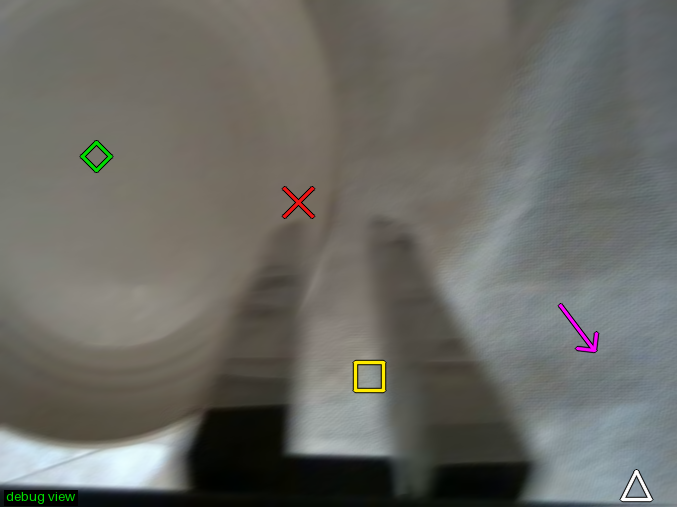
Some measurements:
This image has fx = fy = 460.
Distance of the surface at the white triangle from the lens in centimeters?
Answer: 15.3 centimeters
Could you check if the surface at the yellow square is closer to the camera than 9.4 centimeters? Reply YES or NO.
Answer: NO
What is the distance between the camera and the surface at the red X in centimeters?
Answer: 15.9 centimeters
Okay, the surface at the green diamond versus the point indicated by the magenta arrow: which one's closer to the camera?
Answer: The point indicated by the magenta arrow
